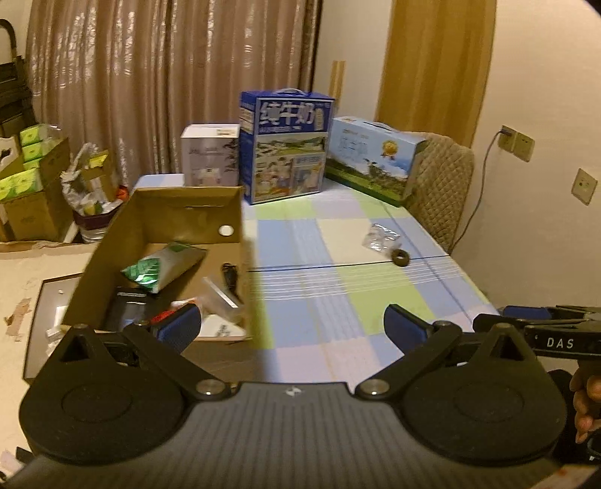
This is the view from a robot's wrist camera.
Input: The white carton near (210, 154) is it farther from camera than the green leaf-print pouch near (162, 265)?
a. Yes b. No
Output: a
